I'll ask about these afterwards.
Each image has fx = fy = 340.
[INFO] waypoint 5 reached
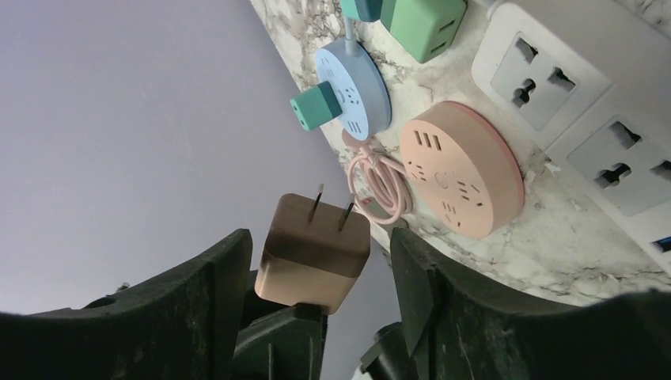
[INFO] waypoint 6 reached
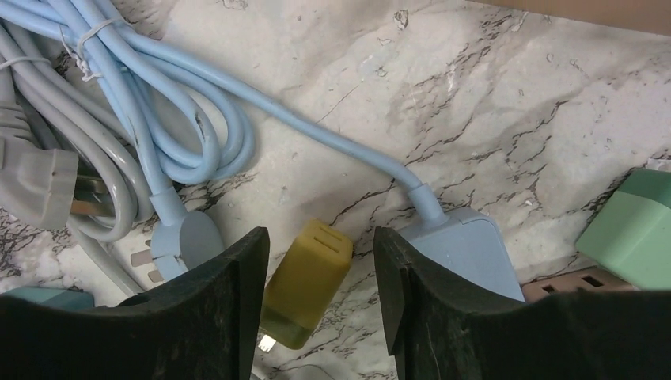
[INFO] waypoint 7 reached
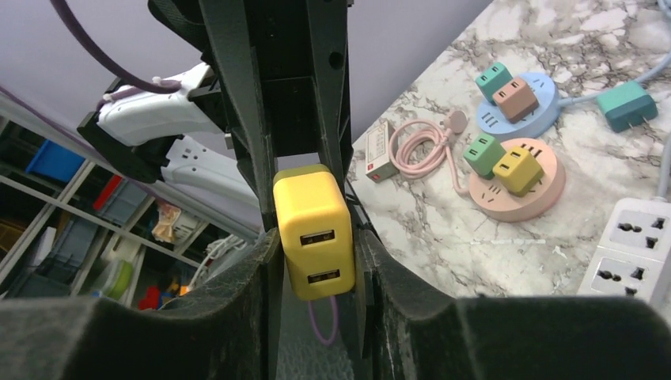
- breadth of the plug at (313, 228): 1.0 inches
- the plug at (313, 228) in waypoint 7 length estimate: 2.1 inches
